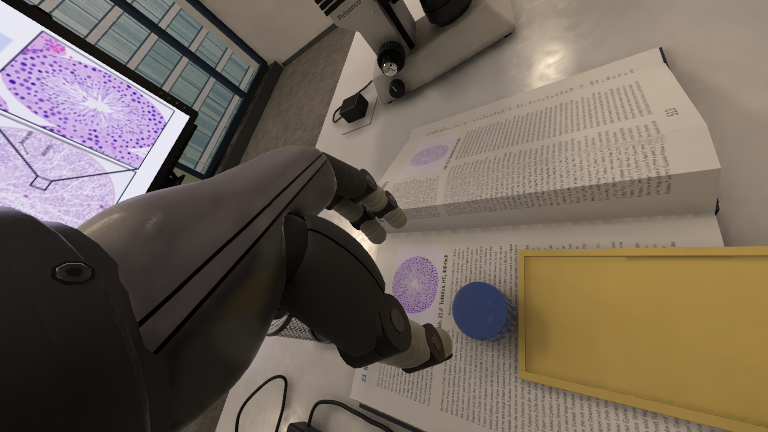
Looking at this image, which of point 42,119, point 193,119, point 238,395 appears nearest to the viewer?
point 238,395

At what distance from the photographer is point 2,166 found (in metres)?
1.250

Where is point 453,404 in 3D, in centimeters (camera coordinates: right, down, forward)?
(6.0, 16.4, 23.9)

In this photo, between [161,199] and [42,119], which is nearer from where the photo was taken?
[161,199]

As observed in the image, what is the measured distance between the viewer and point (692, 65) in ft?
0.853

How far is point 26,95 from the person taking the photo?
52.55 inches

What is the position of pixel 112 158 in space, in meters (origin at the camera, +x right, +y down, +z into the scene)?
(-1.523, -0.323, 1.548)

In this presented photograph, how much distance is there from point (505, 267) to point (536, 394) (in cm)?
10.0

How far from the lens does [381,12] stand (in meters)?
0.416

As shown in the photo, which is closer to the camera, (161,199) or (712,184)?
(161,199)

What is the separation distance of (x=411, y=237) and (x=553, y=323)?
0.167 m

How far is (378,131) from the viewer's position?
531mm

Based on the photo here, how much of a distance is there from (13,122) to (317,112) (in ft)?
5.969

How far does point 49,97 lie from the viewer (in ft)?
4.570

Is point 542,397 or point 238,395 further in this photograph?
point 238,395

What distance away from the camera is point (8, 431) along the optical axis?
0.025 m

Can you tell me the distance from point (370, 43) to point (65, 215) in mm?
1842

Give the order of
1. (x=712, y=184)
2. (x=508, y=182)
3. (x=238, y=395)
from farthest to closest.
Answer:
(x=238, y=395) → (x=508, y=182) → (x=712, y=184)

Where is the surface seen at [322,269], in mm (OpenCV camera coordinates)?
(-17, 15, 75)

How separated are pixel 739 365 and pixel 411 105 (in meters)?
0.473

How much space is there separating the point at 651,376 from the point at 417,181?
0.801 feet

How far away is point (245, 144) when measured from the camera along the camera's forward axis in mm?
3511

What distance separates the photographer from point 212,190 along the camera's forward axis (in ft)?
0.206
